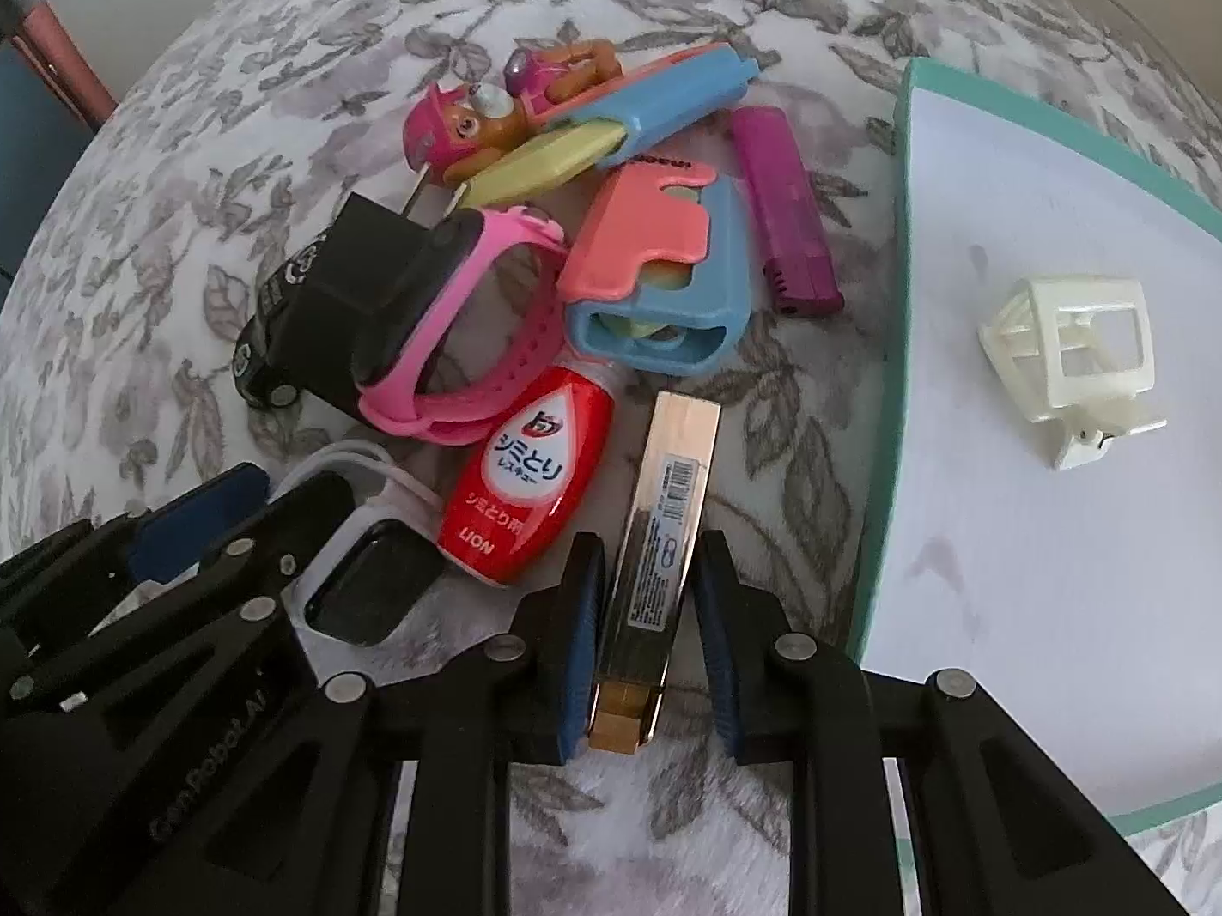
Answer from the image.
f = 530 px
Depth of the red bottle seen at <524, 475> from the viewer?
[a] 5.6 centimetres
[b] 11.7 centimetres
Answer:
b
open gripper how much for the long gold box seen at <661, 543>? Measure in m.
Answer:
0.015 metres.
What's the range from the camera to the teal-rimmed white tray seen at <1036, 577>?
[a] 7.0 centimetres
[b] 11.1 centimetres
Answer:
b
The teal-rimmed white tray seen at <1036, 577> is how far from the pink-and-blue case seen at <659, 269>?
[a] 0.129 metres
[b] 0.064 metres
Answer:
a
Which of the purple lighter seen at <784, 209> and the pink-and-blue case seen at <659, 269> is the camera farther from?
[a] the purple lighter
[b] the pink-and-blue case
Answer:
a
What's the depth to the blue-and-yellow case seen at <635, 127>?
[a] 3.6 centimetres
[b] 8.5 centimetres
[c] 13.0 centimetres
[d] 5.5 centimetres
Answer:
c
